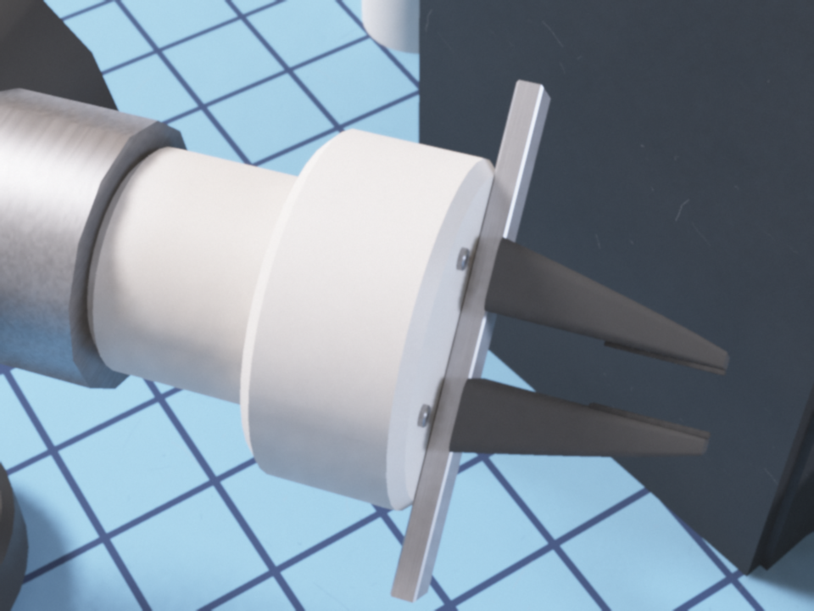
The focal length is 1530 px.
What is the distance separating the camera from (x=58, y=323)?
33.5 centimetres

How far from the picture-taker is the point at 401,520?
60.8 centimetres

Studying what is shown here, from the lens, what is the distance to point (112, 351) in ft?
1.126

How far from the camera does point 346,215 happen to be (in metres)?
0.313

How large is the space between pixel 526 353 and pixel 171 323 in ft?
1.052

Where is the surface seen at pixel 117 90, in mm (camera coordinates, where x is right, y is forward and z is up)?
(-145, 766, 108)

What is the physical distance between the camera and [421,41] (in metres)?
0.570

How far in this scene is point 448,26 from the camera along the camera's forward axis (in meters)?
0.551

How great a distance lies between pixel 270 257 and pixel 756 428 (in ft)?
0.890

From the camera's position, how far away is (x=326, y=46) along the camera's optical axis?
0.786 meters

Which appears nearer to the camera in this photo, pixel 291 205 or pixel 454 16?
pixel 291 205

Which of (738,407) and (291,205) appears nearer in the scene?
(291,205)

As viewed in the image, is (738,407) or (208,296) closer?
(208,296)

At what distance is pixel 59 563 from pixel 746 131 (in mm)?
315

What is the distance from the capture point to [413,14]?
763 millimetres

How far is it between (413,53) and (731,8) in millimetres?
364

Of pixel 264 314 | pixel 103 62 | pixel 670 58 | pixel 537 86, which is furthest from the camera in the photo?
pixel 103 62

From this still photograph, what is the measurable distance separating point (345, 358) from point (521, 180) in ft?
0.201

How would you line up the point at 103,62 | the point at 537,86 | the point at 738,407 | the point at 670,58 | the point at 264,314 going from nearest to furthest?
the point at 264,314, the point at 537,86, the point at 670,58, the point at 738,407, the point at 103,62

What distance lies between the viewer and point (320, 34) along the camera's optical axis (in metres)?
0.792

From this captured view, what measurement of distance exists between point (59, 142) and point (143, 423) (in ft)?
1.024

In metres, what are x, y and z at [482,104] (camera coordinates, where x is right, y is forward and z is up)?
(0.028, 0.561, 0.074)

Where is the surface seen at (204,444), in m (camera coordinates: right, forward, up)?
(-0.084, 0.631, -0.057)
